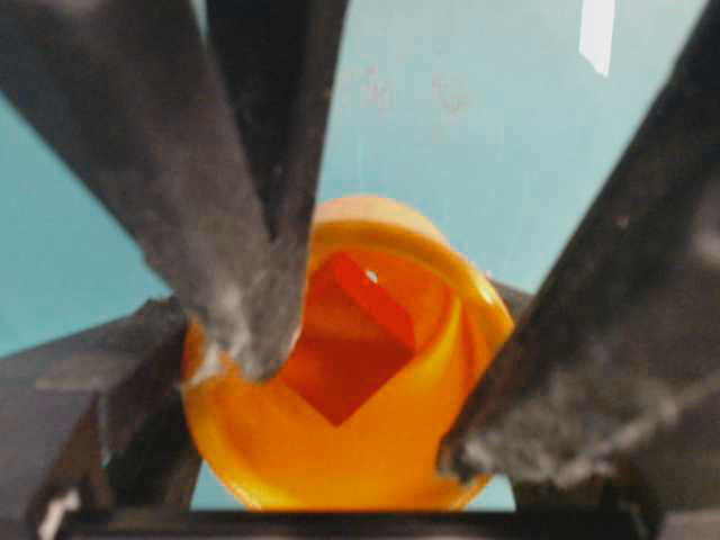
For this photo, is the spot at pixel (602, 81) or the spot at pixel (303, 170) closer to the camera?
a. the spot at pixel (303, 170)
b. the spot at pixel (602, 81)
a. the spot at pixel (303, 170)
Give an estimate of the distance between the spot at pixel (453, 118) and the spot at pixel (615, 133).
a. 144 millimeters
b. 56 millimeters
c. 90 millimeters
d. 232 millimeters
b. 56 millimeters
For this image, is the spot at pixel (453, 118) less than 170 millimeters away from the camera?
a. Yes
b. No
b. No
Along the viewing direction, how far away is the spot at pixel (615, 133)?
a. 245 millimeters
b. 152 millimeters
a. 245 millimeters
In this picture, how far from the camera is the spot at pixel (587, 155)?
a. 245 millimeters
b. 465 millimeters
a. 245 millimeters
